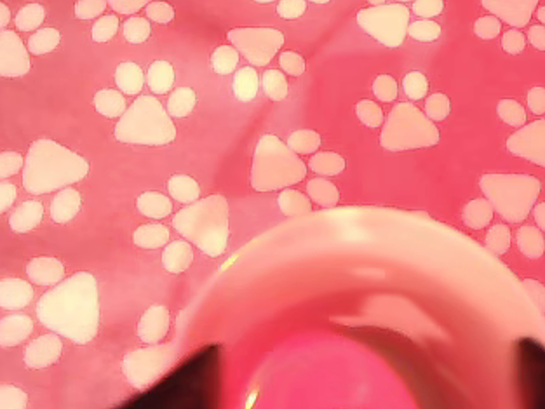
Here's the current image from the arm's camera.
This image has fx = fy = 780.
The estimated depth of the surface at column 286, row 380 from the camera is 190 millimeters.
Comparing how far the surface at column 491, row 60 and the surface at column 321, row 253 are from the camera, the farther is the surface at column 491, row 60.
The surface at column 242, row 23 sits 286 millimeters from the camera.
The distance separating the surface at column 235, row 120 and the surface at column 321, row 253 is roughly 99 millimeters.
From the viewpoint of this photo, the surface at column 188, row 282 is 246 millimeters away.
